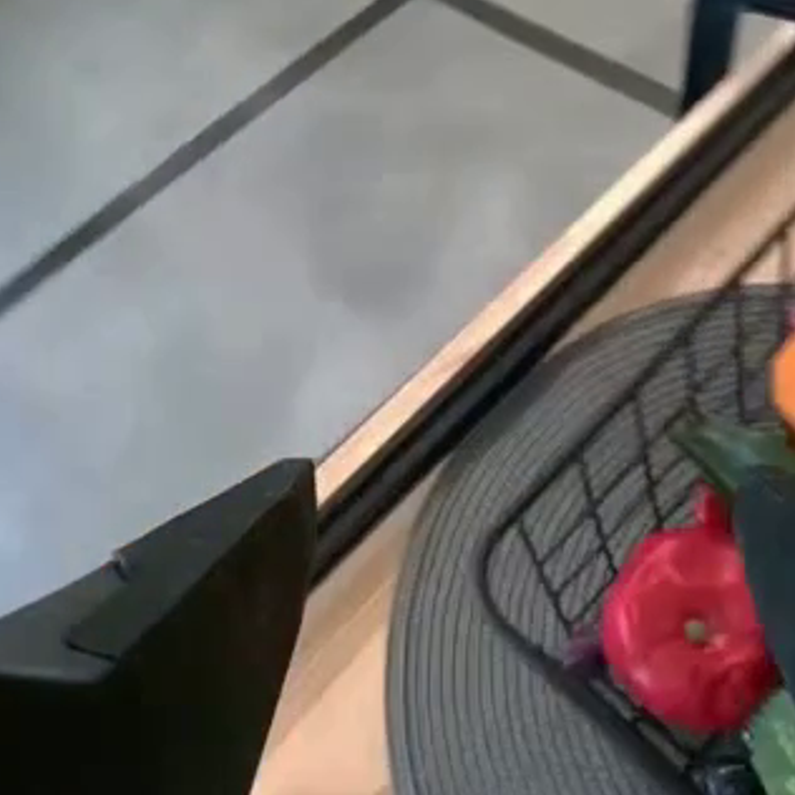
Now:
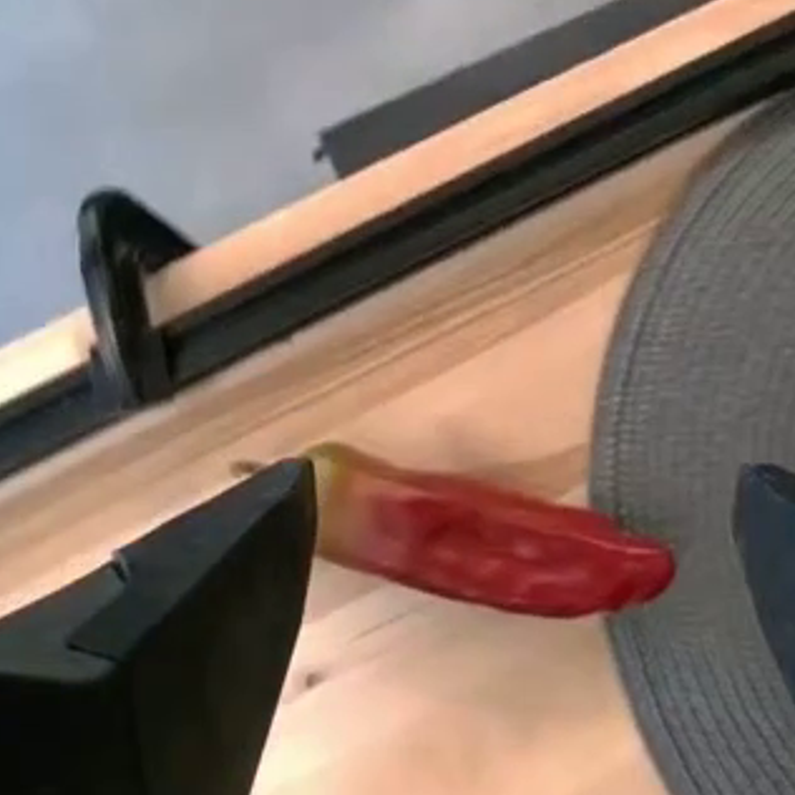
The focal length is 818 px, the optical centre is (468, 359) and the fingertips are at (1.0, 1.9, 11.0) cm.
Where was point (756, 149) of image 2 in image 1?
[448, 499]
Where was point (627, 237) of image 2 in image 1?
[375, 597]
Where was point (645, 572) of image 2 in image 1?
out of view
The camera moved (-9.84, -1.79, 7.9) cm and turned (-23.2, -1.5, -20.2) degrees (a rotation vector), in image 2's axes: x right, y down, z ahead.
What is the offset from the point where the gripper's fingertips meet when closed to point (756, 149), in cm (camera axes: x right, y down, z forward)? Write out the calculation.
Match in image 1: (448, 499)
Lens distortion: small
With the camera's turn undone = (448, 499) rotated by (23.2, 1.5, 20.2) degrees = (481, 158)
Shift in x = 481 − 756 = -275 px
Pixels from centre = 481 − 468 = 13 px
Depth = (focal length × move right − pixels from centre × move ahead) / shift = (818 × (-9.84) − 13 × 7.9) / (-275) = (-8049.12 − 102.7) / (-275) = -8151.82 / (-275) = 29.6 cm
Right of the camera = (x − centre x) × depth / focal length = (756 − 468) × 29.6 / 818 = 10.4 cm
Down from the camera = (y − centre y) × depth / focal length = (149 − 359) × 29.6 / 818 = -7.6 cm
Offset = (right, down, depth) − fingertips = (10.4, -7.6, 29.6) − (1.0, 1.9, 11.0) = (9.4, -9.5, 18.6) cm
Between the fingers? no
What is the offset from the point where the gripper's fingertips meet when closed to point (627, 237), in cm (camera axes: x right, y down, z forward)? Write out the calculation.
Match in image 1: (375, 597)
Lens distortion: small
With the camera's turn undone = (375, 597) rotated by (23.2, 1.5, 20.2) degrees = (382, 224)
Shift in x = 382 − 627 = -245 px
Pixels from centre = 382 − 468 = -86 px
Depth = (focal length × move right − pixels from centre × move ahead) / shift = (818 × (-9.84) − (-86) × 7.9) / (-245) = (-8049.12 − (-679.4)) / (-245) = -7369.72 / (-245) = 30.1 cm
Right of the camera = (x − centre x) × depth / focal length = (627 − 468) × 30.1 / 818 = 5.9 cm
Down from the camera = (y − centre y) × depth / focal length = (237 − 359) × 30.1 / 818 = -4.5 cm
Offset = (right, down, depth) − fingertips = (5.9, -4.5, 30.1) − (1.0, 1.9, 11.0) = (4.9, -6.4, 19.1) cm
Between the fingers? no
